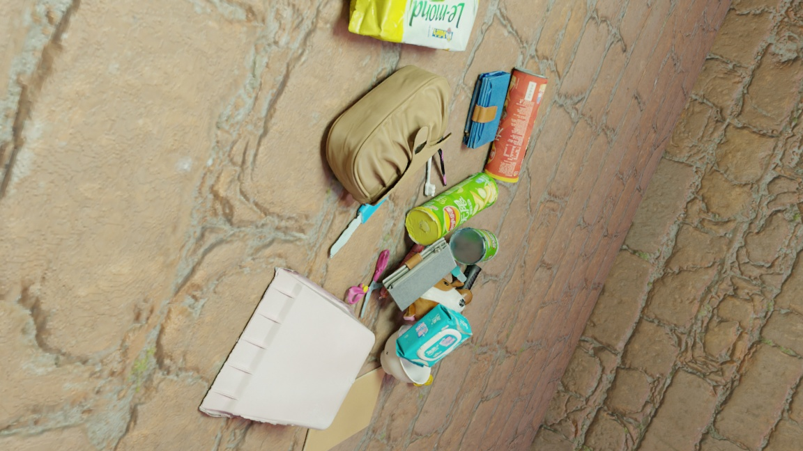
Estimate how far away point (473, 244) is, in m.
1.22
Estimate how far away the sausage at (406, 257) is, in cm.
114.3
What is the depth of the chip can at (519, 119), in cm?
125.6
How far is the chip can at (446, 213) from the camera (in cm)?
117.2
